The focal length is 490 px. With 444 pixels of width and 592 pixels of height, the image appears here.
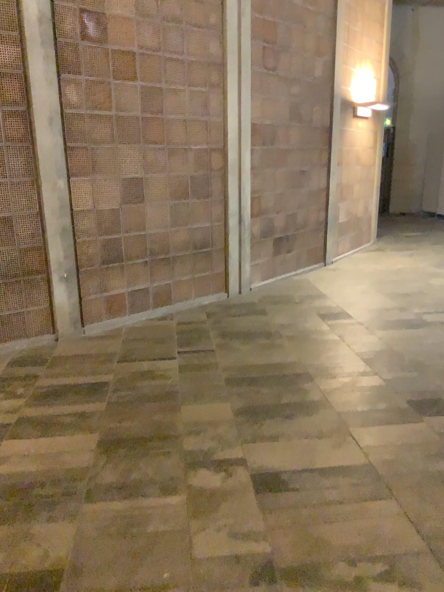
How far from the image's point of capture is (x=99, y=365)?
11.7 ft

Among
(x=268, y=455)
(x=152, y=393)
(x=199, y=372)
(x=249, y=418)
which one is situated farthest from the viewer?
(x=199, y=372)

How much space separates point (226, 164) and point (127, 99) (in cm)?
124

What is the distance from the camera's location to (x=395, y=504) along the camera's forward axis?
2092 millimetres

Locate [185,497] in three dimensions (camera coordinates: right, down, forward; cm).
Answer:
(-16, 92, 216)

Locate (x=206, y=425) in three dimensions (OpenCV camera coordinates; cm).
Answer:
(-9, 76, 274)

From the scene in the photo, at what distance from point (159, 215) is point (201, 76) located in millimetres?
1364

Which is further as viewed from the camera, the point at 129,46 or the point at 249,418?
the point at 129,46

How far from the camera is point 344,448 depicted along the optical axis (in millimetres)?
2504

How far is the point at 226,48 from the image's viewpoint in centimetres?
473

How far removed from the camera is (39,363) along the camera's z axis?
3664 millimetres

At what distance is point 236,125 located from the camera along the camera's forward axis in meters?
4.98

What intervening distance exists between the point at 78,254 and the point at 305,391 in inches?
86.7

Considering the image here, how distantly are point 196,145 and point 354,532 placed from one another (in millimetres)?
3722

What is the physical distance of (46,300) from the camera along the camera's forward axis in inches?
158

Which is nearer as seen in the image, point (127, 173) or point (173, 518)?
point (173, 518)

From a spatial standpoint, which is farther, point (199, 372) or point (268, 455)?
point (199, 372)

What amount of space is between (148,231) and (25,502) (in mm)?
2800

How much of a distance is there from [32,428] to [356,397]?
1.92 metres

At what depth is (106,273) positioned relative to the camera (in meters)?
4.31

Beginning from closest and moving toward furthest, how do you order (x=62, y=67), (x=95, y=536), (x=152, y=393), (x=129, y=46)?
(x=95, y=536) → (x=152, y=393) → (x=62, y=67) → (x=129, y=46)

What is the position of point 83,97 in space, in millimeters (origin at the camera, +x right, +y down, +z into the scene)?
(-1096, -1530, 3889)

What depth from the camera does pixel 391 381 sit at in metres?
3.24
